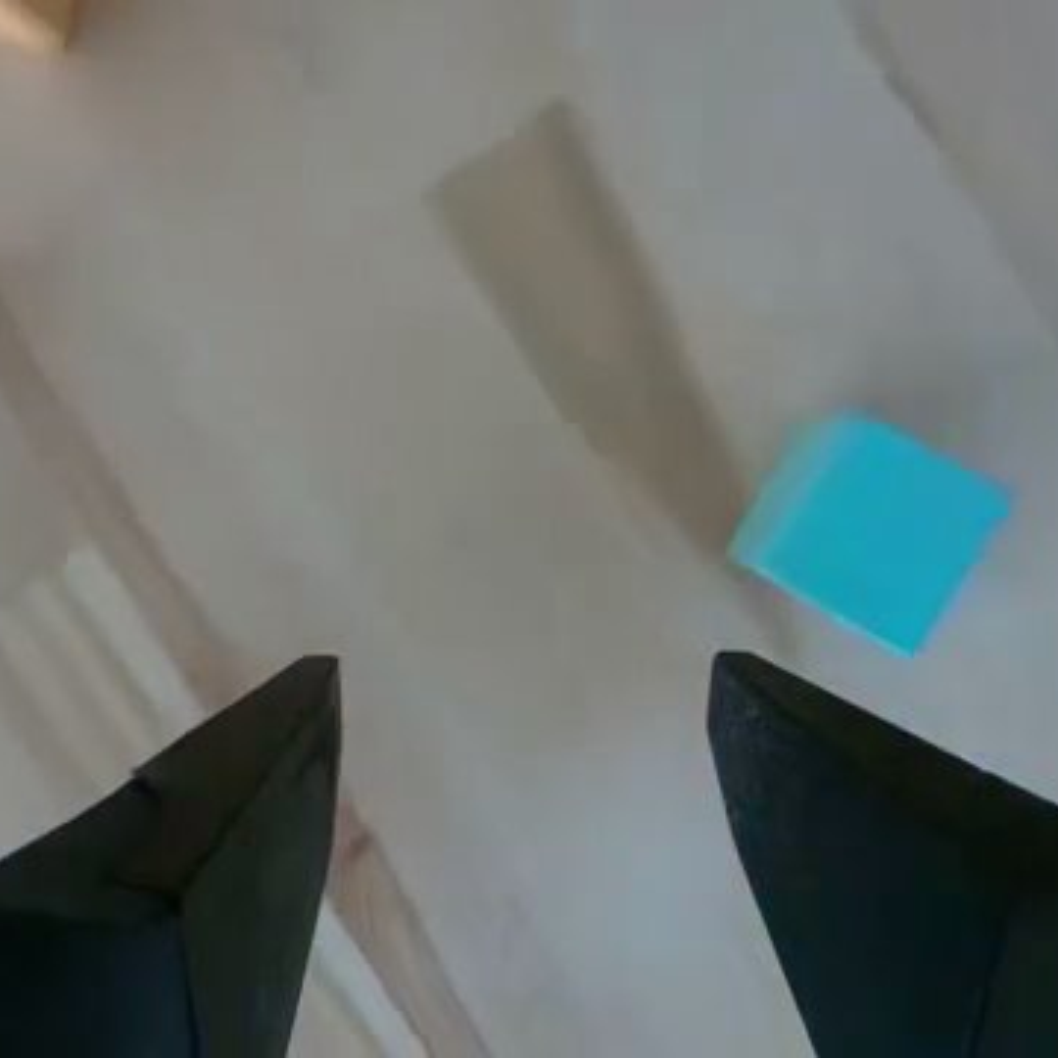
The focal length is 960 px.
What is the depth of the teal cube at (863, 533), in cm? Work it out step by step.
Actual size ≈ 3.0 cm
Opposite edges: (820, 609), (918, 438)
Size in the image = √((918 - 820)² + (609 - 438)²) = 197 px
Distance from the camera = focal length · actual size / size in the image = 960 · 3.0 / 197 = 14.6 cm
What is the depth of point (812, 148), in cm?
18.0
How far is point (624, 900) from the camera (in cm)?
19.2
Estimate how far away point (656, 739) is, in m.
0.189
